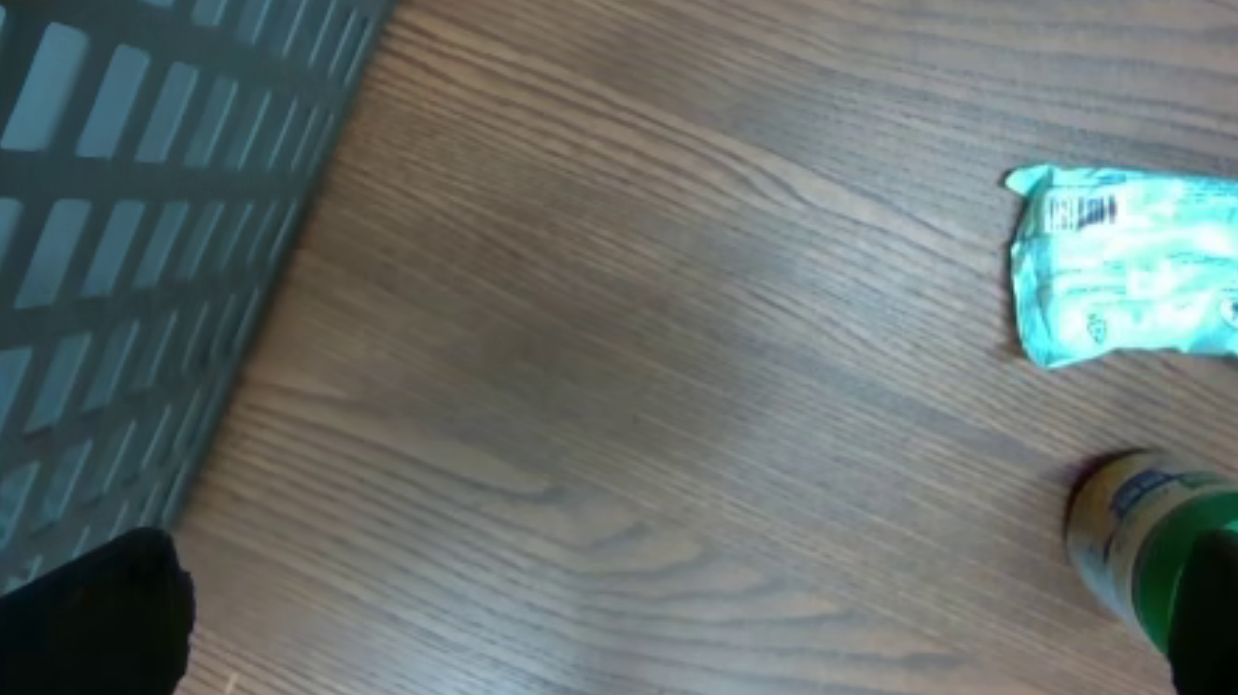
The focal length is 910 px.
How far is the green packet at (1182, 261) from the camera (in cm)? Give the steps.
Actual size ≈ 6.6 cm
Edge pixels: (1178, 350), (1187, 176)
Apparent size = sqrt((1187 - 1178)^2 + (350 - 176)^2) = 174 px
Distance from the camera = focal length * actual size / apparent size = 910 * 6.6 / 174 = 34.5 cm
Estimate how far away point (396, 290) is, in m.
0.390
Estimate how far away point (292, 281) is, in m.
0.394
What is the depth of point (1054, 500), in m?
0.373
